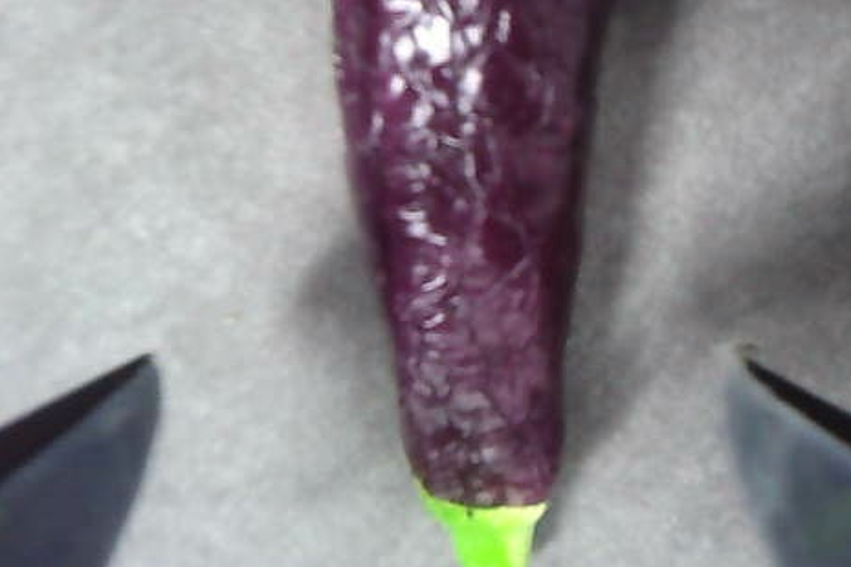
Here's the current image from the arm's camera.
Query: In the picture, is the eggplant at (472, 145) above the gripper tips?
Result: yes
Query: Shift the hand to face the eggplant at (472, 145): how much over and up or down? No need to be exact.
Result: right: 3 mm; up: 42 mm
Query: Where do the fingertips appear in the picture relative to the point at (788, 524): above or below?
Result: above
